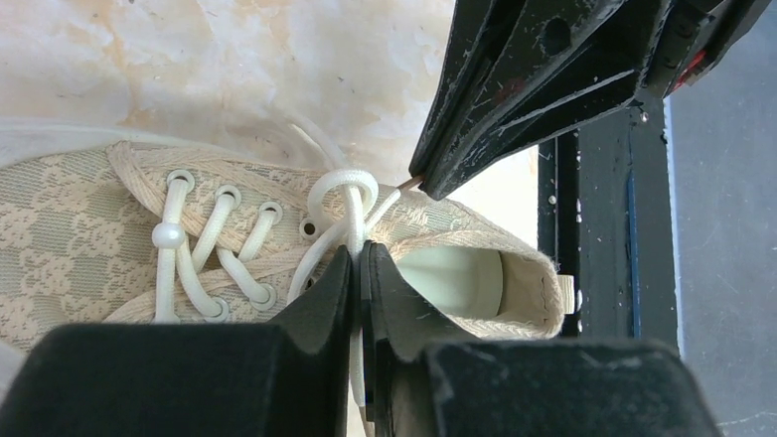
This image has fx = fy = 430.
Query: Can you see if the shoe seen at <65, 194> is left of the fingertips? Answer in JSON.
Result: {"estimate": true}
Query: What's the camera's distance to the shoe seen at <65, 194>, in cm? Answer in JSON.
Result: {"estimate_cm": 13.2}
